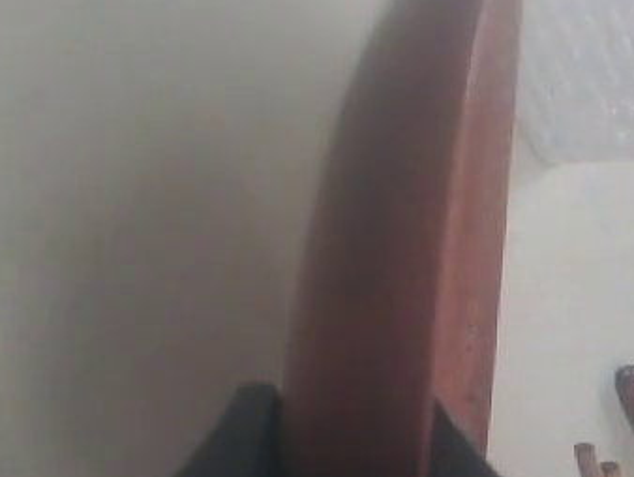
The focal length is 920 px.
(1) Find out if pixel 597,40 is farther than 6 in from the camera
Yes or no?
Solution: Yes.
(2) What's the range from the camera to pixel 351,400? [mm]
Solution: Approximately 91 mm.
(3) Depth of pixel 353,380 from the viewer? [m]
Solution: I'd say 0.091 m.
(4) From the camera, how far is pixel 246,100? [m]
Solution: Roughly 0.225 m from the viewpoint.
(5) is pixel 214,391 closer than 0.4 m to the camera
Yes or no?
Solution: Yes.
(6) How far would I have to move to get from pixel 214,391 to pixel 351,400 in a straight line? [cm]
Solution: Looks like 12.2 cm.
